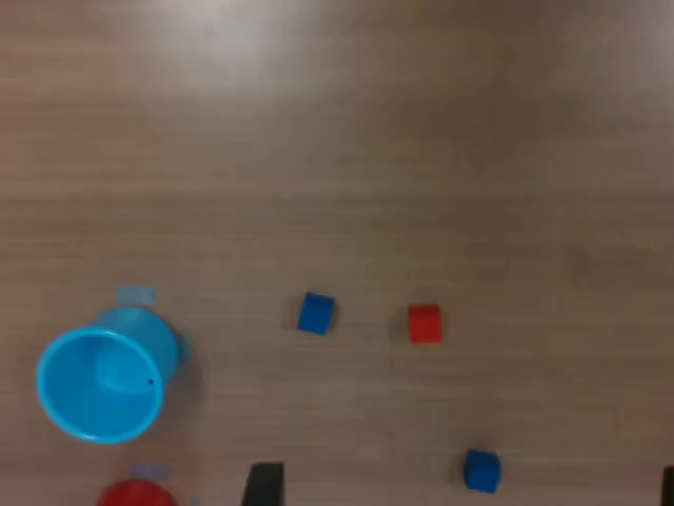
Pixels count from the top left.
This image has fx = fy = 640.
The width of the red cube @ (424,316) is 0.025 metres.
The segment joining the red cube @ (424,316) and the blue cube @ (480,468) has a length of 0.148 metres.
